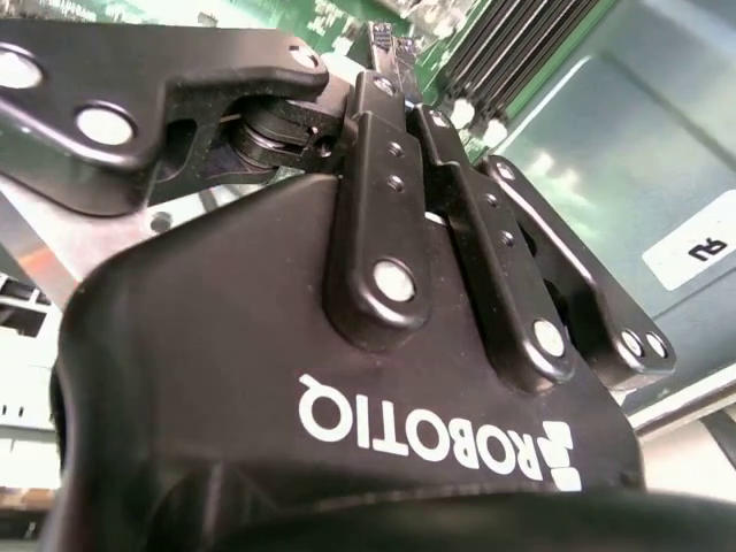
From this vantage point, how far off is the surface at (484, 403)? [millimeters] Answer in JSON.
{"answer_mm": 75}

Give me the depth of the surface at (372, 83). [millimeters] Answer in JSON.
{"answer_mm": 128}

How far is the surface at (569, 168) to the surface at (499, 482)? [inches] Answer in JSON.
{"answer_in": 6}

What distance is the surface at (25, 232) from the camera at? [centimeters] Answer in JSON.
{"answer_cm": 7}

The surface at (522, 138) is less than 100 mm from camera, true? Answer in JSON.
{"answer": false}

